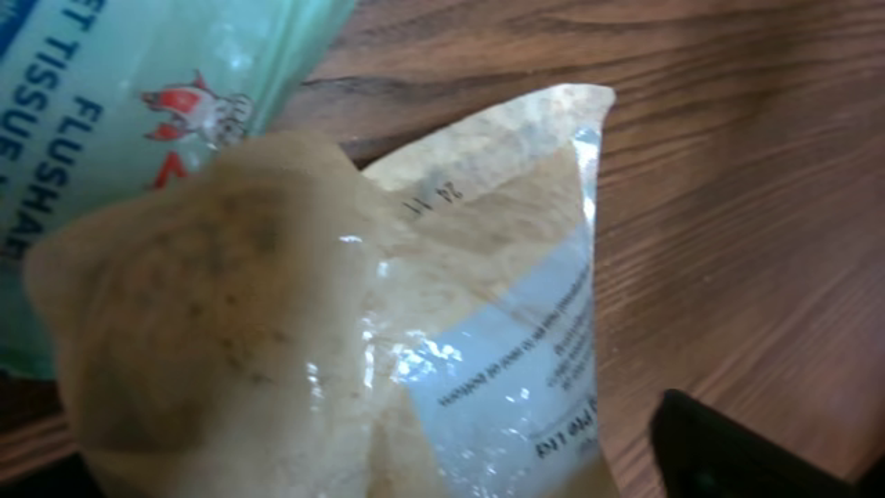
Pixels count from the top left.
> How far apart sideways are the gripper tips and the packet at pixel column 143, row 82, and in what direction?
4.5 centimetres to the left
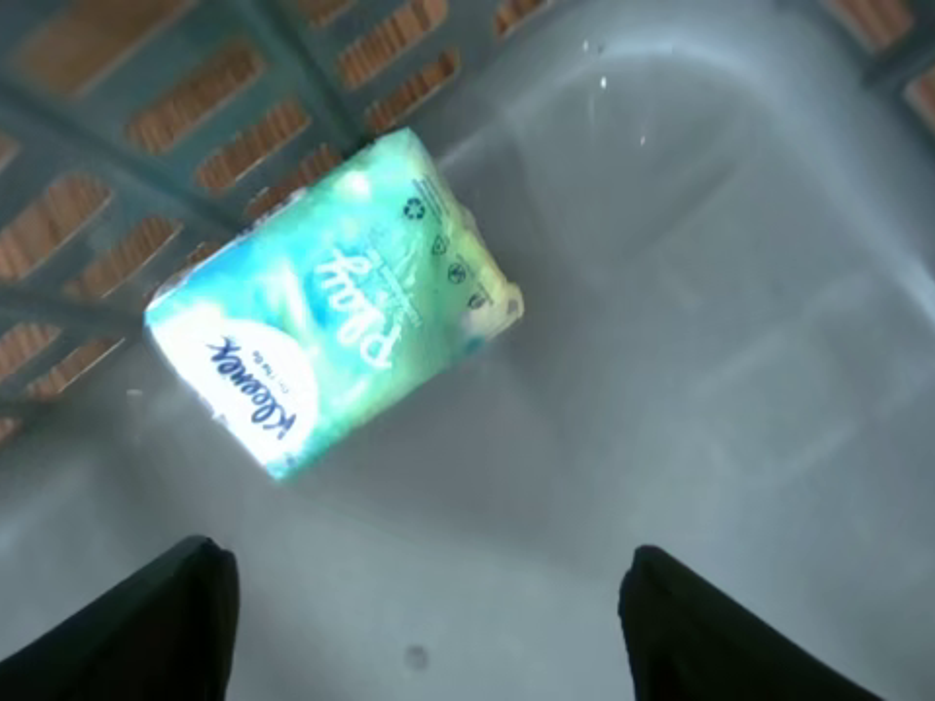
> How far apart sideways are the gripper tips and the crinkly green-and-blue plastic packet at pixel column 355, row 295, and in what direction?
1.5 centimetres to the left
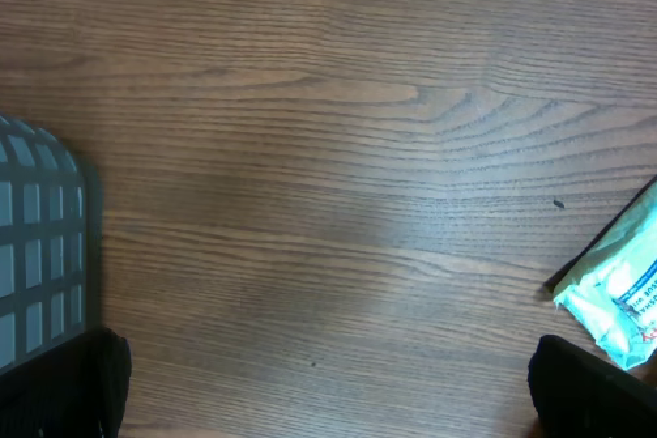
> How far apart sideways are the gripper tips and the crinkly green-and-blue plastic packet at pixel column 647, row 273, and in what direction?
21.7 centimetres to the right
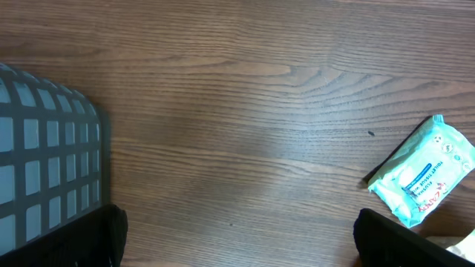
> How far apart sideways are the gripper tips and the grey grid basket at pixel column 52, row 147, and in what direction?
16.6 centimetres to the left
